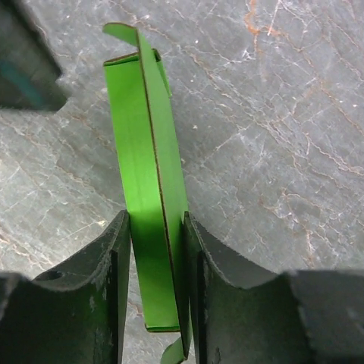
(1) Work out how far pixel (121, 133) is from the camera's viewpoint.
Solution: 130 millimetres
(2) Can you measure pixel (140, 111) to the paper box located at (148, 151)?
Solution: 18 millimetres
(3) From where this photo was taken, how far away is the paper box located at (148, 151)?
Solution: 128 millimetres
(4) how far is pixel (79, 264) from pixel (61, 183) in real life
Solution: 131 millimetres
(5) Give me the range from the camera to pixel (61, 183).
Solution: 199 millimetres
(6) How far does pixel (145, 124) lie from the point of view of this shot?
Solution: 128 millimetres
